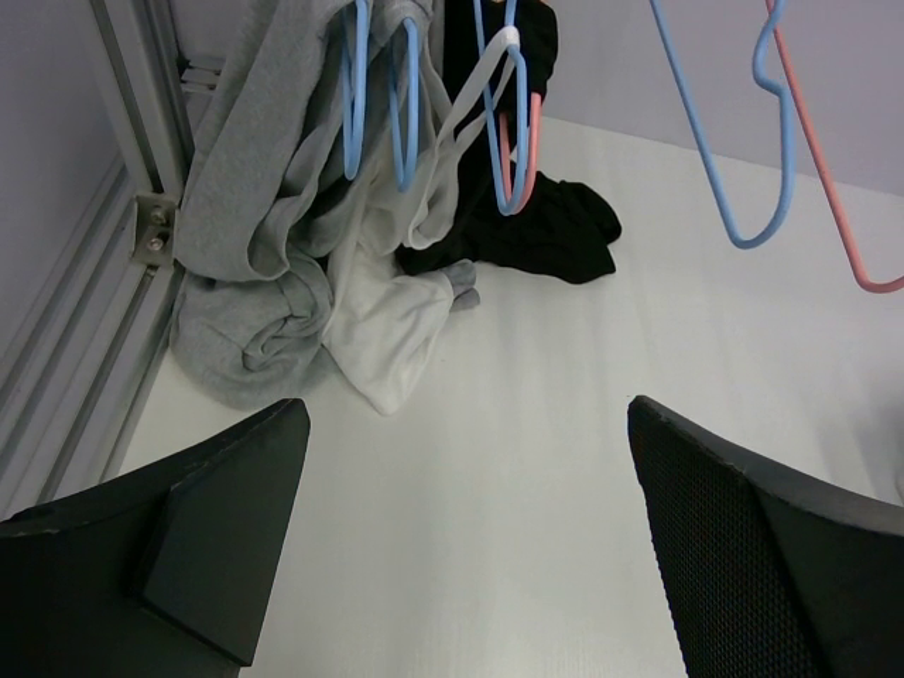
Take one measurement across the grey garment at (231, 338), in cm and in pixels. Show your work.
Actual size: about 12.2 cm
Edges: (174, 353), (330, 313)
Apparent size = sqrt((330 - 174)^2 + (353 - 313)^2) = 161 px
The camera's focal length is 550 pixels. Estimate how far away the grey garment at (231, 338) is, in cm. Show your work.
Depth = focal length * actual size / apparent size = 550 * 12.2 / 161 = 41.7 cm
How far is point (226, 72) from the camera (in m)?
0.381
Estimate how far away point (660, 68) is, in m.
0.672
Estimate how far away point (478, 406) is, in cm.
47.8
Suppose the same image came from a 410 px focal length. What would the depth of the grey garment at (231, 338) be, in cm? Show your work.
Depth = focal length * actual size / apparent size = 410 * 12.2 / 161 = 31.1 cm
